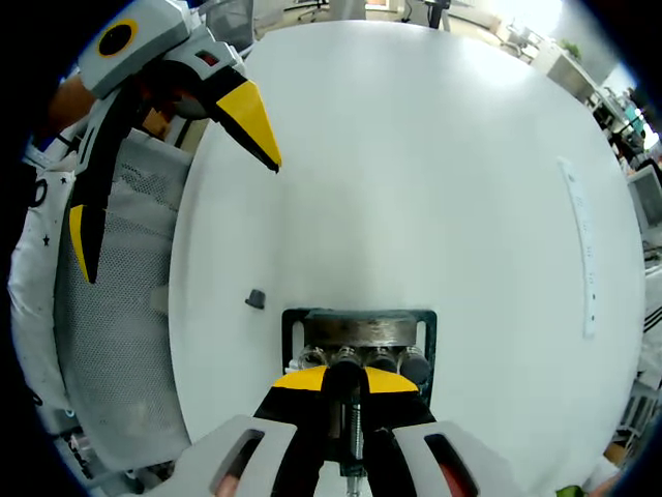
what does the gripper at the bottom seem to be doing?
handling parts in a dark tray
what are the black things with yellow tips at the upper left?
gripper fingers
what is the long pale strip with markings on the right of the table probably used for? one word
measuring
Which of the spot at [434, 227] and the spot at [326, 361] is at the greater distance from the camera?
the spot at [434, 227]
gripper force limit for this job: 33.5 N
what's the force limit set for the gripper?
33.5 N
Tell me how far into the scene the spot at [418, 380] sits, measured from the camera.
11.6 centimeters
What's nearer the camera in this picture, the spot at [233, 233] or the spot at [460, 351]?
the spot at [460, 351]
